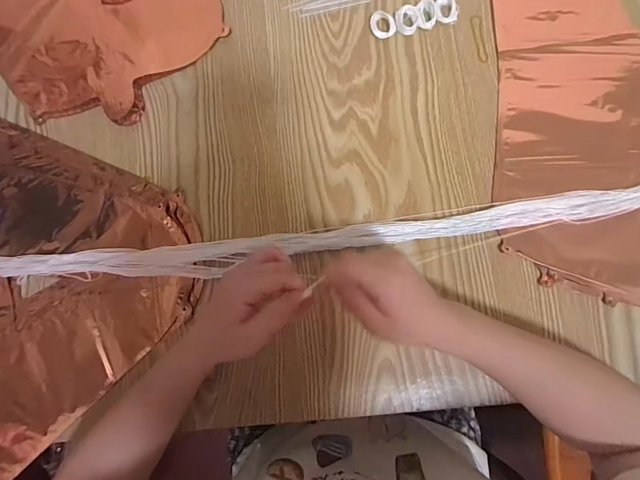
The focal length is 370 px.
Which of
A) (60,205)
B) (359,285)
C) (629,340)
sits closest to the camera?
(359,285)

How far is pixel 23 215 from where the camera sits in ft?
1.318

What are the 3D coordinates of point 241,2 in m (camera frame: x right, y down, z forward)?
(-0.089, -0.267, 0.417)

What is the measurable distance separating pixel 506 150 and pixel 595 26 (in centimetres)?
15.2

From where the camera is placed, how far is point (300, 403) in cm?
36.4

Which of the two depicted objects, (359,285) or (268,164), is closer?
(359,285)

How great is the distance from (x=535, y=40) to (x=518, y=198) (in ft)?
0.546

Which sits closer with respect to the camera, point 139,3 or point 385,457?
point 385,457

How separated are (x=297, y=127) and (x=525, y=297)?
0.288 meters

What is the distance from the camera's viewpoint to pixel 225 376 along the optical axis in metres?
0.371

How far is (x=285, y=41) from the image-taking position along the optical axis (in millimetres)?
410

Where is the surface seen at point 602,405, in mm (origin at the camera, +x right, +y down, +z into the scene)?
(236, 138, 315)

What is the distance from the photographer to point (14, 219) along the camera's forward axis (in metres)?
0.404

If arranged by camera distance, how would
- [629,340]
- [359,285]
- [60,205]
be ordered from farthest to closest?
[60,205] → [629,340] → [359,285]

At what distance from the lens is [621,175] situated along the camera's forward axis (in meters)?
0.371

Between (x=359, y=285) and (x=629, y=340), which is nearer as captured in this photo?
(x=359, y=285)

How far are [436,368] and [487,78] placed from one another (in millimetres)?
303

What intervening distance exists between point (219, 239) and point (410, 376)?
0.775ft

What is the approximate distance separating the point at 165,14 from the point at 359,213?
0.319 m

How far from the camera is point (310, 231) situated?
0.383m

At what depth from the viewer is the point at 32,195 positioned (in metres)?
0.397

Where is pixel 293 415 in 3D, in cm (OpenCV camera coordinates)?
(-2.6, 17.2, 36.3)

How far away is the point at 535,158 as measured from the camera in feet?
1.249
